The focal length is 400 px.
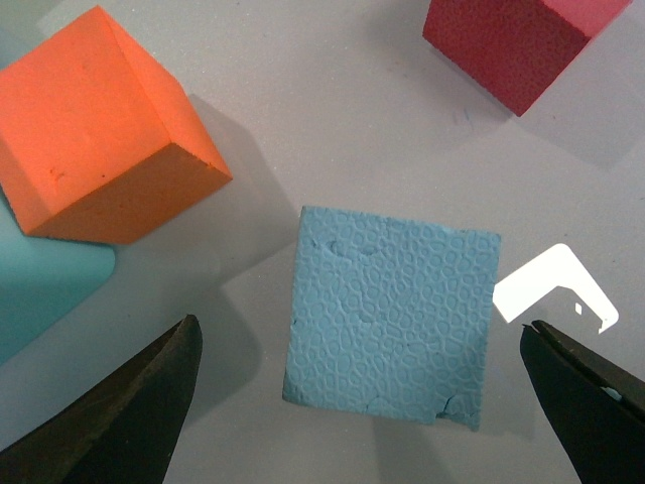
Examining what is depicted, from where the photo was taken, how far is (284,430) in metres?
0.179

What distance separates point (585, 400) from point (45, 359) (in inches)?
8.62

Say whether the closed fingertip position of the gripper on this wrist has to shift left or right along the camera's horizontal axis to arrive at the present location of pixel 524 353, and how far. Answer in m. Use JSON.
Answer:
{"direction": "right", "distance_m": 0.042}

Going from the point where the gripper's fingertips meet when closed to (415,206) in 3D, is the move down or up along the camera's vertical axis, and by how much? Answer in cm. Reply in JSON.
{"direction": "up", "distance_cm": 4.0}

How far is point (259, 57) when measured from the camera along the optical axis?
0.197 meters

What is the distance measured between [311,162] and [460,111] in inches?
2.81

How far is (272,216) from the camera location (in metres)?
0.187

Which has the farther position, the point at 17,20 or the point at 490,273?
the point at 17,20

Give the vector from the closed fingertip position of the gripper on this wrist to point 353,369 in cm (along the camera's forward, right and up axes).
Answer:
(1.1, 0.0, -1.3)

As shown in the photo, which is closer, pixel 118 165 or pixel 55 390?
pixel 118 165

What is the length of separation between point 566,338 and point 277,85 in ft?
0.535

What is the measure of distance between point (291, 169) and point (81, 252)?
96mm

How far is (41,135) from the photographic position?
13.4 centimetres

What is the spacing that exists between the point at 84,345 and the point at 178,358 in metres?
0.135

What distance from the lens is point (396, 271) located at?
114 mm

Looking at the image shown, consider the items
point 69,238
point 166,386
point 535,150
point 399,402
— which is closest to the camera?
point 166,386

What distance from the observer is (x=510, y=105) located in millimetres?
175

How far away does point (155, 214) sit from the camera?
0.573 feet

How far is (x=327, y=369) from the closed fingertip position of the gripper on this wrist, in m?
0.019

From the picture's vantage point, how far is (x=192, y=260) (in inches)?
7.46

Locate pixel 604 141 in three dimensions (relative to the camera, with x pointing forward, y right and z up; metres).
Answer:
(0.173, 0.122, 0.046)

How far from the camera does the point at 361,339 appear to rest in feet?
0.371

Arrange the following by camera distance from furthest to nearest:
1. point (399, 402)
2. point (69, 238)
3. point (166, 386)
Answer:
point (69, 238) > point (399, 402) > point (166, 386)

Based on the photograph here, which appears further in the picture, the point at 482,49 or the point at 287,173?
the point at 287,173

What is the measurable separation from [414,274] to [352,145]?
9.2 cm

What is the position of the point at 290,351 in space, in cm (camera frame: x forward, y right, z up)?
(11.4, -0.9, -2.9)

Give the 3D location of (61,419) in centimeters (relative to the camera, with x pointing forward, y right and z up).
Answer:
(6.5, -4.3, -2.8)
